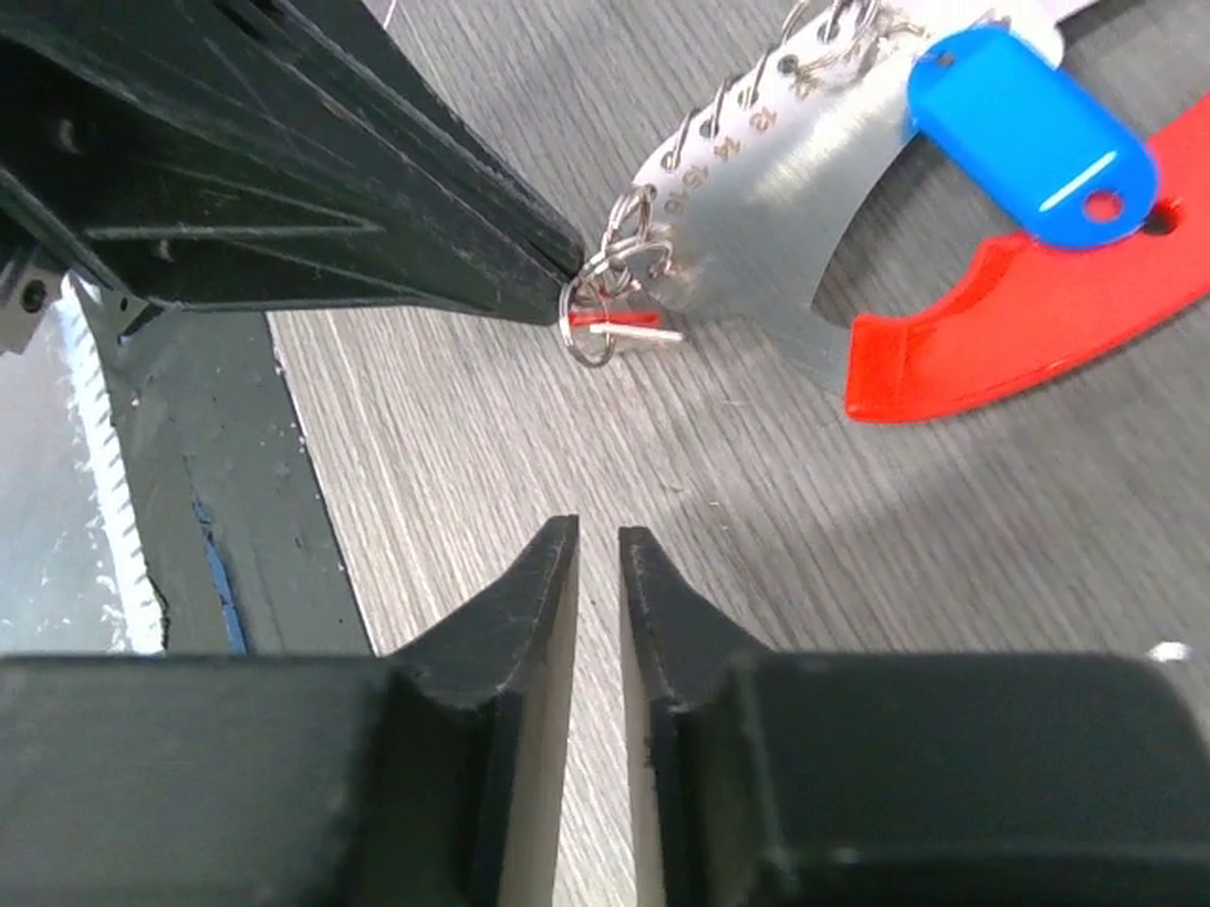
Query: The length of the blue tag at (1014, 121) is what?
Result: ~49 mm
